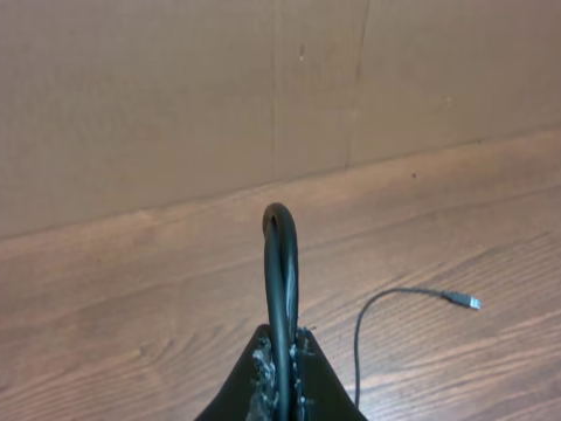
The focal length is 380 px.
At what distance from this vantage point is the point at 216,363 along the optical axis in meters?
0.452

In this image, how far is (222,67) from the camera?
533mm

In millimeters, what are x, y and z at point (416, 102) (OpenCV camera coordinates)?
(243, -193, 671)

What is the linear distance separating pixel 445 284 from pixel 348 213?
0.617 ft

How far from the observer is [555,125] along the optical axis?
0.822 metres

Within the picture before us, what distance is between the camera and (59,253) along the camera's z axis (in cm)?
58.1

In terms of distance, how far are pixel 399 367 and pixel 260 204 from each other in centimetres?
33.7

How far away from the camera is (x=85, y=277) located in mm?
547

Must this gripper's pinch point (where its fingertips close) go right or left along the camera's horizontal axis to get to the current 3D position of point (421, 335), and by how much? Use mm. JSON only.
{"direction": "right", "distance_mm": 176}

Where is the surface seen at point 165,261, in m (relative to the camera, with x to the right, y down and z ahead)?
(-0.170, 0.075, 0.565)

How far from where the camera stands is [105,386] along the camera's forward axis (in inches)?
17.12

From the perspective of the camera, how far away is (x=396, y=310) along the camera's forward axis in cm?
49.9

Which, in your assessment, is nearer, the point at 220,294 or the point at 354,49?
the point at 220,294

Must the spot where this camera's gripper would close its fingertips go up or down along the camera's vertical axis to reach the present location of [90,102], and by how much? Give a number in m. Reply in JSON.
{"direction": "up", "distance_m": 0.178}

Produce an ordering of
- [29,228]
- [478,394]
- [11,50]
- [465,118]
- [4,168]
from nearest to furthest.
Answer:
[478,394], [11,50], [4,168], [29,228], [465,118]

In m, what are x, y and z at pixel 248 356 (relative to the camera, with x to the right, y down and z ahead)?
(-0.006, 0.029, 0.075)

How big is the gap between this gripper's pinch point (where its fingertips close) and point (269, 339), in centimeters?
1.3

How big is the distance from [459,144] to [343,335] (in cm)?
51.0

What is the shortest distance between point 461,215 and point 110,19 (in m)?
0.582

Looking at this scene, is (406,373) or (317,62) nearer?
(406,373)

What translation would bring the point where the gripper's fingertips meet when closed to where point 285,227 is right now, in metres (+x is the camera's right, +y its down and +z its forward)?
(0.000, -0.029, 0.013)

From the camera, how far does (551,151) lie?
2.468 ft

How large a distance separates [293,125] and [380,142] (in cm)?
18.3

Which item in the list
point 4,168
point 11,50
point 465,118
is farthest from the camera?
point 465,118

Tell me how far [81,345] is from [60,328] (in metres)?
0.044

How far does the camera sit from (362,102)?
2.093ft

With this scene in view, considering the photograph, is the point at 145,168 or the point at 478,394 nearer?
the point at 478,394
